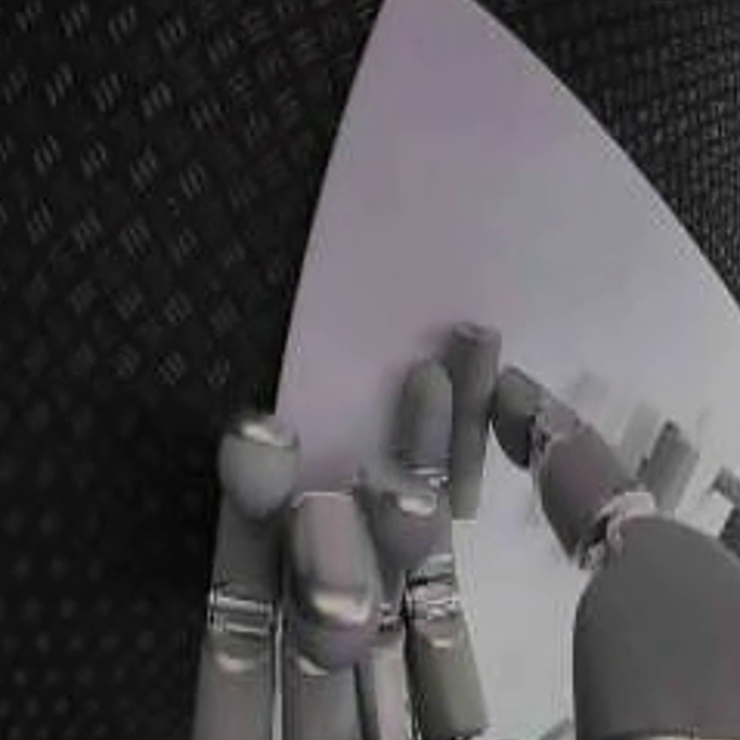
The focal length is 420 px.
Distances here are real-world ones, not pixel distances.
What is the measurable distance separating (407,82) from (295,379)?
0.066 metres

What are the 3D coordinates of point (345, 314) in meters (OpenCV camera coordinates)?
(-0.007, -0.012, 0.112)

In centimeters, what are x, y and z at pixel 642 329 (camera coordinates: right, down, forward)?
(11.1, -1.9, 15.1)

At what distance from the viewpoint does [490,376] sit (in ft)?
0.392

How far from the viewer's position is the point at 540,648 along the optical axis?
198 millimetres

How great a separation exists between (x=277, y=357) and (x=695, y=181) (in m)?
0.175

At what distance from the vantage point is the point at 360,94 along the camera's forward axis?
3.87 inches

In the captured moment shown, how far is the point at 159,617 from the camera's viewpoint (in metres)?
0.119

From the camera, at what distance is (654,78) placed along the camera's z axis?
0.123m

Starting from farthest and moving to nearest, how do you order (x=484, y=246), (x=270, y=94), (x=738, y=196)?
(x=738, y=196) > (x=484, y=246) > (x=270, y=94)

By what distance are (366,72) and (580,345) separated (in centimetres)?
10.4

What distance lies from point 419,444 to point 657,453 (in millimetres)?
110

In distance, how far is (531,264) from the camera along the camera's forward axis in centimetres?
12.6

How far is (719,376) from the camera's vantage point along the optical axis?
0.604ft

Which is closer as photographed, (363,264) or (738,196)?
(363,264)

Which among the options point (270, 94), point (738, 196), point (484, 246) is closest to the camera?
point (270, 94)

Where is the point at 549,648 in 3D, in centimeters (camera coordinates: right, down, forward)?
(10.1, 12.9, 20.1)

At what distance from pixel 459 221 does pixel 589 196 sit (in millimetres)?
51

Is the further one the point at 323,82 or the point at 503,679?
the point at 503,679

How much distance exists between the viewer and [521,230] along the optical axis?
122mm

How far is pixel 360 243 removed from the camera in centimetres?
10.8

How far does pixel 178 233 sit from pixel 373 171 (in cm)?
4.8

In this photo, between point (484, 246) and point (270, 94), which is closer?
point (270, 94)
